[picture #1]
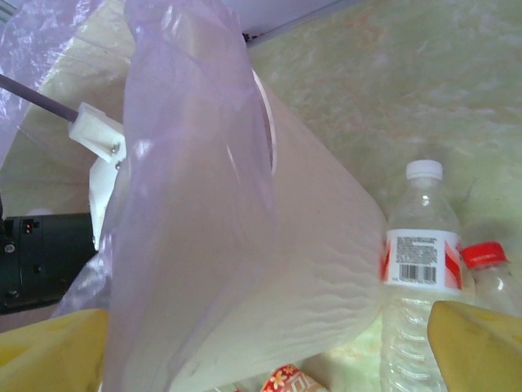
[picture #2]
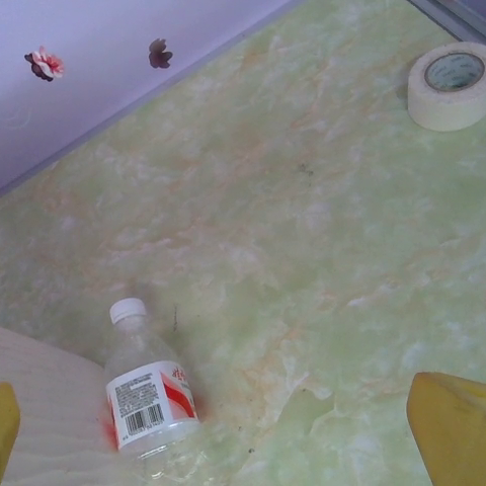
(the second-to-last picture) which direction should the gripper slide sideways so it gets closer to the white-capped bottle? right
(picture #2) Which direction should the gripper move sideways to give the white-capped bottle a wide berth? right
